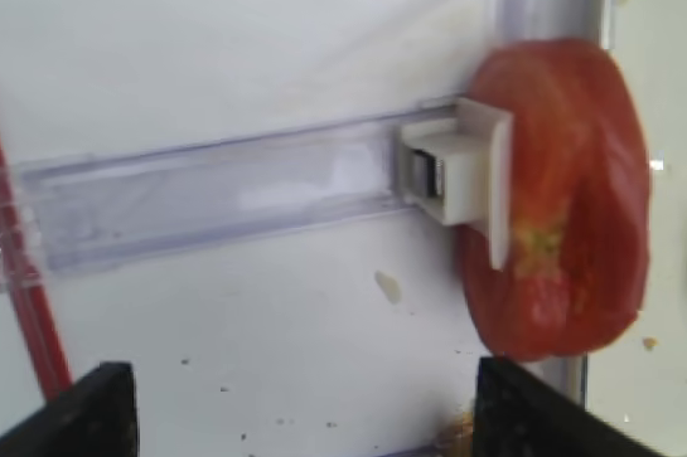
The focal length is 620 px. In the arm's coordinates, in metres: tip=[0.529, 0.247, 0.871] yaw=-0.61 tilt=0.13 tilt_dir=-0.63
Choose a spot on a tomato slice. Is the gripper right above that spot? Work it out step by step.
Tomato slice: pixel (566, 296)
Spot straight below the gripper: (264, 238)
Error right in the picture ≈ 0.078 m
Error up in the picture ≈ -0.002 m
Picture right, in the arm's axes = (cos(yaw), sin(yaw)) = (cos(-0.61), sin(-0.61)) = (0.820, -0.573)
Picture up, in the arm's axes = (-sin(yaw), cos(yaw)) = (0.573, 0.820)
Move = error right × picture right + error up × picture up = 0.078 × (0.820, -0.573) + (-0.002) × (0.573, 0.820) = (0.063, -0.046) m
Target = tip + move = (0.529, 0.247) + (0.063, -0.046) = (0.592, 0.201) m
Length of the move = √(0.063² + (-0.046)²) = 0.078 m
Lined up (within 0.02 m)? 0.078 ≥ 0.02, so no
